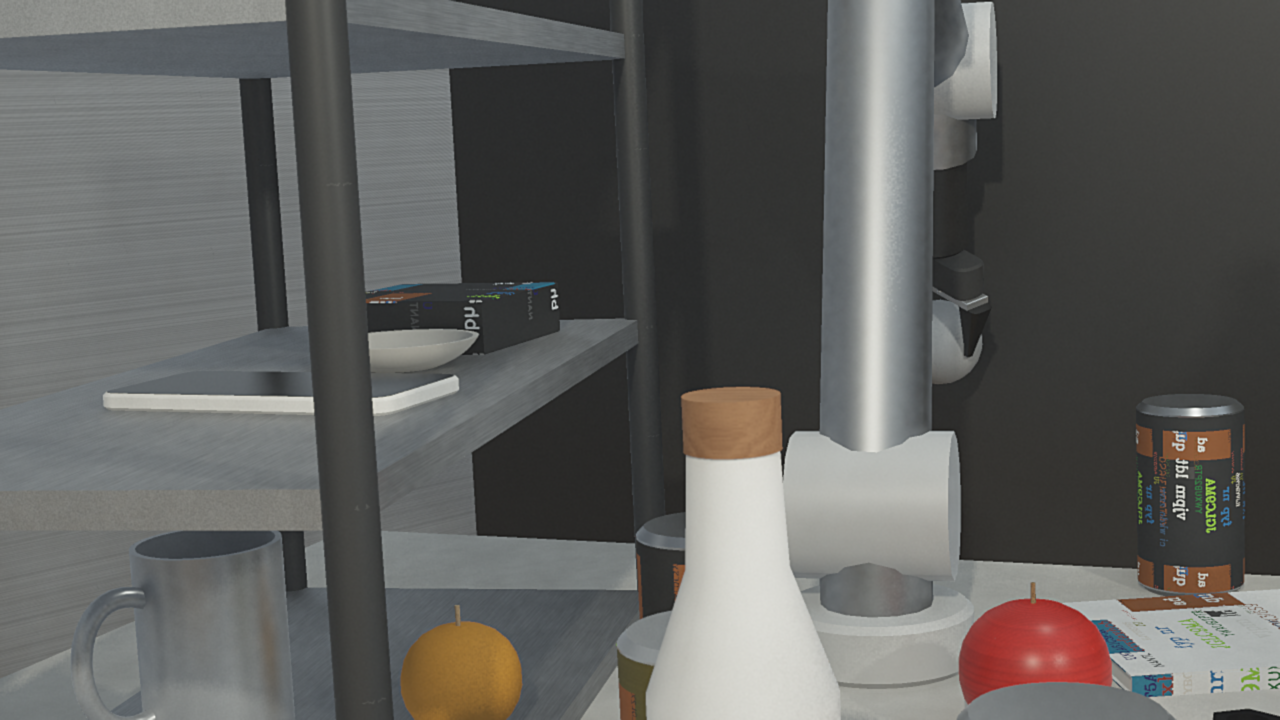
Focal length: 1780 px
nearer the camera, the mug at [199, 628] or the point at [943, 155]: The mug at [199, 628]
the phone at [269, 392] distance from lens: 0.81 metres
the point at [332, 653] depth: 0.63 metres
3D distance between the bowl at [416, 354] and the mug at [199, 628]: 0.17 metres
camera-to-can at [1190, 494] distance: 1.11 metres
